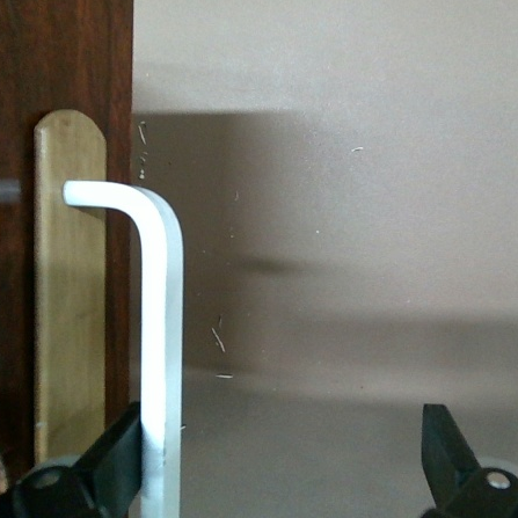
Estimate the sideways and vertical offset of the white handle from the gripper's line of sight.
3.8 centimeters to the left and 7.2 centimeters up, then it's aligned.
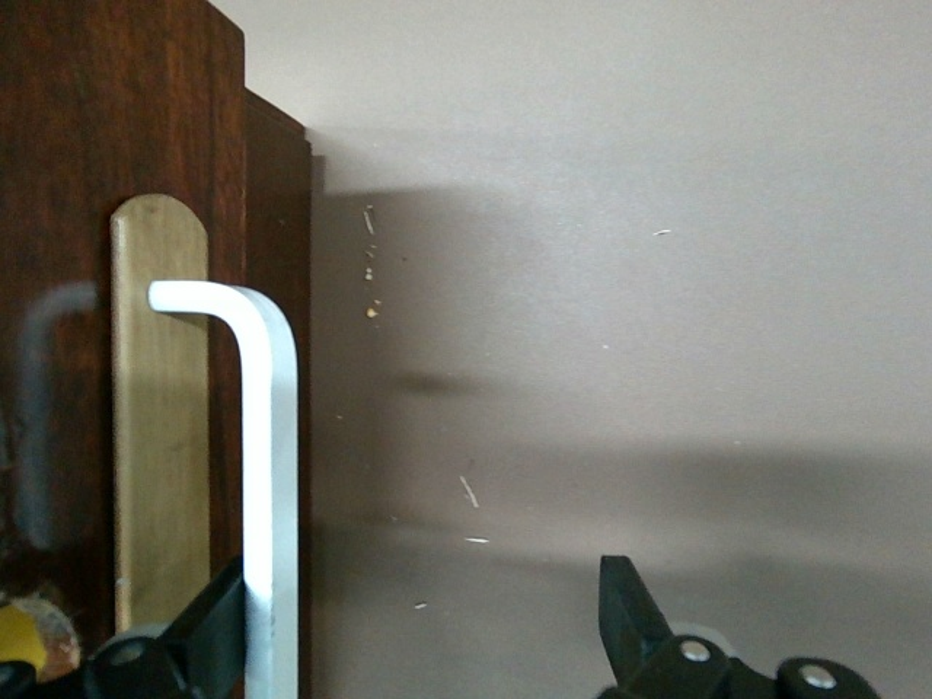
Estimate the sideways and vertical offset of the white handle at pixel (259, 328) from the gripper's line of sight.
3.9 centimeters to the left and 7.1 centimeters up, then it's aligned.
